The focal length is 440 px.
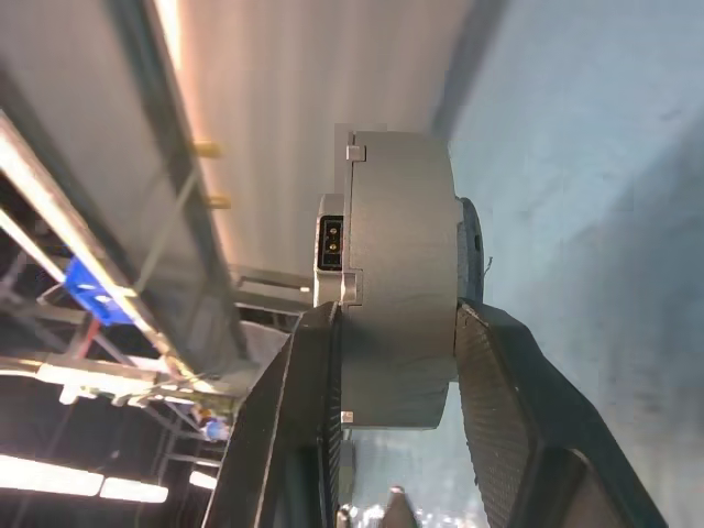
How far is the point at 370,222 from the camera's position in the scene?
0.328ft

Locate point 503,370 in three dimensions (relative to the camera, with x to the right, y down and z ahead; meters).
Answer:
(0.025, 0.017, 0.070)

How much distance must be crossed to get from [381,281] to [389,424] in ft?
0.128

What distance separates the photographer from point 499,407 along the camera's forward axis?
2.71 inches

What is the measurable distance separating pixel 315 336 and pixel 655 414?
0.130m

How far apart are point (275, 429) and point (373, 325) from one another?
0.037 m

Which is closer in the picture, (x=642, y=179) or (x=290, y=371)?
(x=290, y=371)

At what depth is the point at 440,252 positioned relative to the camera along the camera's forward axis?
0.319ft

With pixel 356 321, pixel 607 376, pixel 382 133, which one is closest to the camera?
pixel 356 321

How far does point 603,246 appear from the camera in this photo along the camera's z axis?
18.8cm

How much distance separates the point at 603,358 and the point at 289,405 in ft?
0.511

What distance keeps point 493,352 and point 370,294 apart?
30 millimetres

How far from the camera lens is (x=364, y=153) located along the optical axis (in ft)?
0.362

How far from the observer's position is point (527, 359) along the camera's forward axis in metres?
0.071

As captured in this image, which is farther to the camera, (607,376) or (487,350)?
(607,376)

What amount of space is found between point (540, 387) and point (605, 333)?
133mm

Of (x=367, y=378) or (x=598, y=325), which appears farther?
(x=598, y=325)

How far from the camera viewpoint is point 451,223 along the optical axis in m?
0.100

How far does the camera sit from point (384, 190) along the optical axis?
0.104 metres

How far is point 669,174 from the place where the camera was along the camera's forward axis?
0.157 meters

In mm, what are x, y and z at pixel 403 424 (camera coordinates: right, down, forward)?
(14, 39, 108)

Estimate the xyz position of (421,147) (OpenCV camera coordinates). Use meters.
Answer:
(0.019, -0.031, 0.113)

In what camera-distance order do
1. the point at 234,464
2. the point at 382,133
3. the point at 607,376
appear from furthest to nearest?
the point at 607,376 > the point at 382,133 > the point at 234,464
